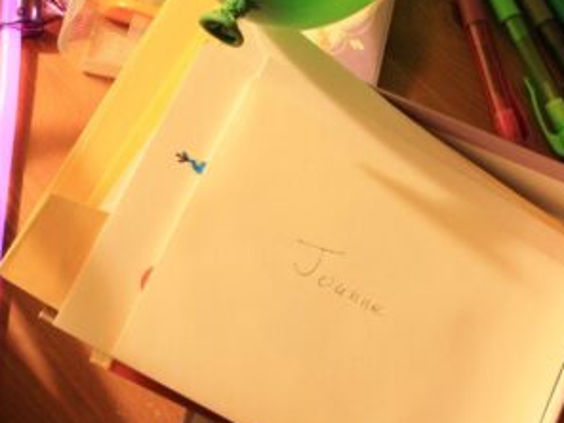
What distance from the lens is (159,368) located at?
1.12 ft

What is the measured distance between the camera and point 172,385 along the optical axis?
13.5 inches

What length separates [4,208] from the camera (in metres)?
0.43

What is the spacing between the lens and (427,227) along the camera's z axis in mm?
362

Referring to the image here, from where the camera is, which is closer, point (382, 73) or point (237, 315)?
point (237, 315)

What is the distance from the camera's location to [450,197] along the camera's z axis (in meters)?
0.37

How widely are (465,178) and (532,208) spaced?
0.03 metres

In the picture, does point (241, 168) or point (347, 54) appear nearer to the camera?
point (241, 168)

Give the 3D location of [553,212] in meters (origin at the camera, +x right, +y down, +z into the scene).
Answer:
(0.13, 0.00, 0.39)

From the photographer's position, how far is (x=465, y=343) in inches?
14.0

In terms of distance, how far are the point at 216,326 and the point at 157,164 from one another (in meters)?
0.07

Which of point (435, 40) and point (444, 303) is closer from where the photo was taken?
point (444, 303)

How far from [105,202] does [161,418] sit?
0.10m

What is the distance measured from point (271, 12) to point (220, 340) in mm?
132

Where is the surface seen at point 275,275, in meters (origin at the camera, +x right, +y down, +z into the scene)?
(0.00, 0.03, 0.35)

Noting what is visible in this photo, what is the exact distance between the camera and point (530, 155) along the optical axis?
36cm

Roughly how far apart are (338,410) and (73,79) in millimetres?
226

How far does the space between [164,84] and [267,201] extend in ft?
0.27

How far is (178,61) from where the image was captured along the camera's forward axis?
0.40 m

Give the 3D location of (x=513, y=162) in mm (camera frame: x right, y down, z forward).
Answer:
(105, -22, 376)

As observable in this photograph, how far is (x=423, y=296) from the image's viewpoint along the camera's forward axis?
36cm
